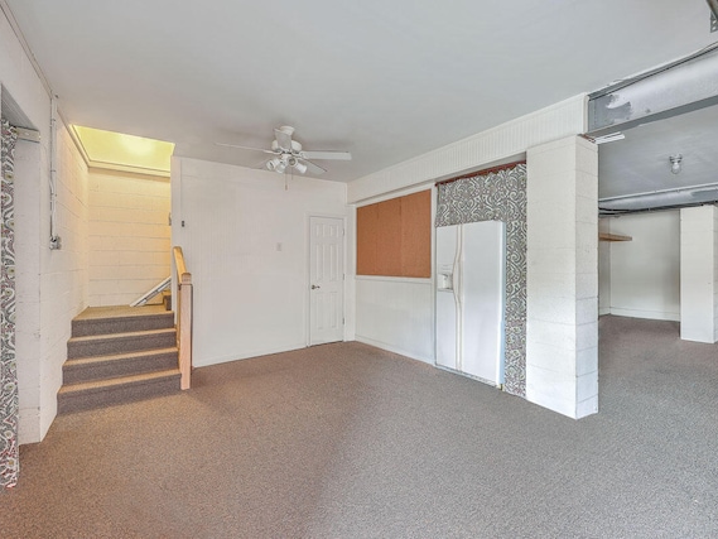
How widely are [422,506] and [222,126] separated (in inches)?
147

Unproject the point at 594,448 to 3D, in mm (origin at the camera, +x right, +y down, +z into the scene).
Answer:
(1743, 1321, 2509)

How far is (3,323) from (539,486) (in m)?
3.52

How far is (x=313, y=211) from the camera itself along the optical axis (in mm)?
5733

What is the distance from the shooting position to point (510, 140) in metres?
3.43

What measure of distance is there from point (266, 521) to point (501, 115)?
143 inches

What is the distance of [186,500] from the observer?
81.4 inches

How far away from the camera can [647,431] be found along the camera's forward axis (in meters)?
2.76

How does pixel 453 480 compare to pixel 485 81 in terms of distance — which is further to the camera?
pixel 485 81

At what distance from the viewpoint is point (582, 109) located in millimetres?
2867

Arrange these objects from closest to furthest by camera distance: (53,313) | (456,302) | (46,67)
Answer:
(46,67) → (53,313) → (456,302)

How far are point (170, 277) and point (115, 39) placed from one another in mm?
3309

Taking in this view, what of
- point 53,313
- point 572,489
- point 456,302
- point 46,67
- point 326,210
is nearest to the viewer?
point 572,489

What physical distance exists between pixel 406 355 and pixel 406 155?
111 inches

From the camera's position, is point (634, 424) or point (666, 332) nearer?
point (634, 424)

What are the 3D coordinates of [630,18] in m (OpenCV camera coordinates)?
(1.57, -1.45, 1.96)

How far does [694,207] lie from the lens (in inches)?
241

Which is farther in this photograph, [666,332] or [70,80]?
[666,332]

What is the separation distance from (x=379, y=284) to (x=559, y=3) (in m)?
4.22

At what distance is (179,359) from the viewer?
3.95 m

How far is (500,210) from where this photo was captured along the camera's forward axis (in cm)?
382

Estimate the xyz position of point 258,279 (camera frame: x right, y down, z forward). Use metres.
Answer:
(-1.49, 0.15, 5.25)

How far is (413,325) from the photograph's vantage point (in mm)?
5031
